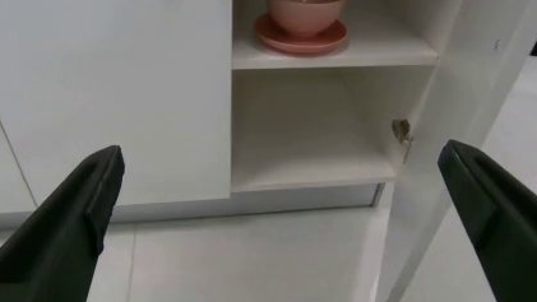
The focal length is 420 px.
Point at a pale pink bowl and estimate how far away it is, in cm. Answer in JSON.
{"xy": [295, 7], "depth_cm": 70.1}
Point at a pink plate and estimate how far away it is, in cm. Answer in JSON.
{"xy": [316, 45], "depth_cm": 72.3}
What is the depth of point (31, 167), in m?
0.755
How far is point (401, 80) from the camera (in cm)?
87.0
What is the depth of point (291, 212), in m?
0.975
